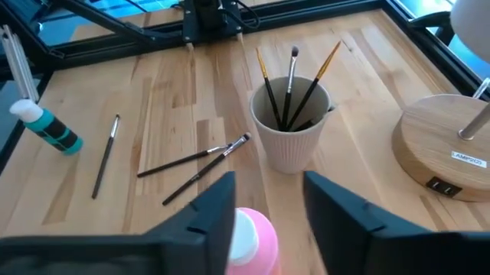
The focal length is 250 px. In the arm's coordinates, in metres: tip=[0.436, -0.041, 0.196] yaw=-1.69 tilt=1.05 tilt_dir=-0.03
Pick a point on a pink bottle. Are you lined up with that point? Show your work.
Pink bottle: pixel (254, 249)
Going straight down, the gripper lands at: (288, 271)
Offset right in the picture ~ -0.015 m
Offset up in the picture ~ -0.015 m (as if seen from straight overhead; perspective puts the point's pixel above the landing spot)
Picture right, in the arm's axes = (cos(yaw), sin(yaw)) = (cos(-1.69), sin(-1.69)) = (-0.119, -0.993)
Picture up, in the arm's axes = (-sin(yaw), cos(yaw)) = (0.993, -0.119)
Move = offset right * picture right + offset up * picture up = -0.015 * (-0.119, -0.993) + (-0.015) * (0.993, -0.119) = (-0.013, 0.017) m
Goal = tip + move = (0.436, -0.041) + (-0.013, 0.017) = (0.423, -0.024) m
Distance to move = sqrt((-0.013)**2 + 0.017**2) = 0.021 m
Lined up (within 0.02 m)? 0.021 >= 0.02, so no
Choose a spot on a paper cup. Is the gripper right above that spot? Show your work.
Paper cup: pixel (289, 146)
Going straight down, the gripper lands at: (288, 271)
Offset right in the picture ~ 0.013 m
Offset up in the picture ~ 0.100 m
Picture right, in the arm's axes = (cos(yaw), sin(yaw)) = (cos(-1.69), sin(-1.69)) = (-0.119, -0.993)
Picture up, in the arm's axes = (-sin(yaw), cos(yaw)) = (0.993, -0.119)
Move = offset right * picture right + offset up * picture up = 0.013 * (-0.119, -0.993) + 0.100 * (0.993, -0.119) = (0.098, -0.025) m
Goal = tip + move = (0.436, -0.041) + (0.098, -0.025) = (0.534, -0.066) m
Distance to move = sqrt(0.098**2 + (-0.025)**2) = 0.101 m
Lined up (within 0.02 m)? 0.101 >= 0.02, so no
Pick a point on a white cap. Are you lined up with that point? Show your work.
White cap: pixel (24, 108)
Going straight down, the gripper lands at: (288, 271)
Offset right in the picture ~ -0.323 m
Offset up in the picture ~ 0.177 m
Picture right, in the arm's axes = (cos(yaw), sin(yaw)) = (cos(-1.69), sin(-1.69)) = (-0.119, -0.993)
Picture up, in the arm's axes = (-sin(yaw), cos(yaw)) = (0.993, -0.119)
Move = offset right * picture right + offset up * picture up = -0.323 * (-0.119, -0.993) + 0.177 * (0.993, -0.119) = (0.214, 0.300) m
Goal = tip + move = (0.436, -0.041) + (0.214, 0.300) = (0.650, 0.259) m
Distance to move = sqrt(0.214**2 + 0.300**2) = 0.369 m
Lined up (within 0.02 m)? 0.369 >= 0.02, so no
